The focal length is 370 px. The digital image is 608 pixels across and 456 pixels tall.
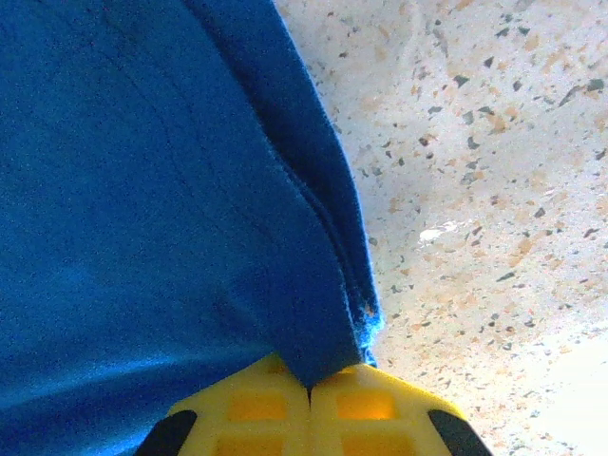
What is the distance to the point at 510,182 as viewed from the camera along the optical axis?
8.3 centimetres

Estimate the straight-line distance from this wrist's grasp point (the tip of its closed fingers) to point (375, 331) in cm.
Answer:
2.1

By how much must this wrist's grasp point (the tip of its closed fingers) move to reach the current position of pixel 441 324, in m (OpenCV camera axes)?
(0.036, -0.009, 0.009)

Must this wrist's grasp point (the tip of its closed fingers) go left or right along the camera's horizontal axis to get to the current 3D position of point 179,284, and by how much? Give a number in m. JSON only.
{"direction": "left", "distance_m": 0.033}

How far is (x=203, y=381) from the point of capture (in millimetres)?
99

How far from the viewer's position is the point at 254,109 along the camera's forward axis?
74mm

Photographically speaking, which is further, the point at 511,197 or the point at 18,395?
the point at 18,395

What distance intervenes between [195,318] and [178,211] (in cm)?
2.9

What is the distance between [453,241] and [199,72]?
0.068 metres

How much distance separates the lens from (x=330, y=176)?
0.260 feet

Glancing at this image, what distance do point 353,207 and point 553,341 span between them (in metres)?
0.072

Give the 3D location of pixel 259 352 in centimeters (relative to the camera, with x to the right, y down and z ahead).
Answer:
(-1.1, 3.0, 9.2)

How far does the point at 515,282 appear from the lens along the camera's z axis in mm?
95

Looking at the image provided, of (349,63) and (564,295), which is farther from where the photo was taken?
(564,295)

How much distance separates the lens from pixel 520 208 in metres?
0.086

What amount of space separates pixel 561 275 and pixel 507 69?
0.176 ft

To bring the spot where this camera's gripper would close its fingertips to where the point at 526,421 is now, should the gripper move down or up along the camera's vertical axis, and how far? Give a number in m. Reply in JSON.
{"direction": "down", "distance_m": 0.026}

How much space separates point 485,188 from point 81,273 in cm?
10.0

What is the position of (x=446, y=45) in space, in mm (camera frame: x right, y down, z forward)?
(27, -36, 71)

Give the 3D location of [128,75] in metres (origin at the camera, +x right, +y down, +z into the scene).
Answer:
(-0.035, -0.031, 0.074)

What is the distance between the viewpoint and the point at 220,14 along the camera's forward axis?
0.068 metres

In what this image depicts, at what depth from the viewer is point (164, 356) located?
10.1cm

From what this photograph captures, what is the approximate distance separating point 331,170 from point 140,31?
0.045 m

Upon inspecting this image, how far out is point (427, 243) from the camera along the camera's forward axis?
9.1cm

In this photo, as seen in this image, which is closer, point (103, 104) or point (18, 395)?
point (103, 104)
